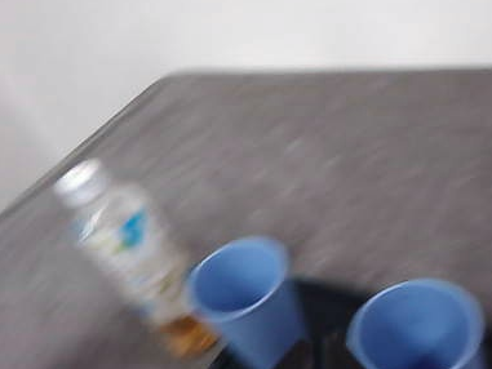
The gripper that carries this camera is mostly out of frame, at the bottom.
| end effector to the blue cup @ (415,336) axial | 9.6 inches |
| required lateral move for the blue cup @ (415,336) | right |
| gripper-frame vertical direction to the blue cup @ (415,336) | down |
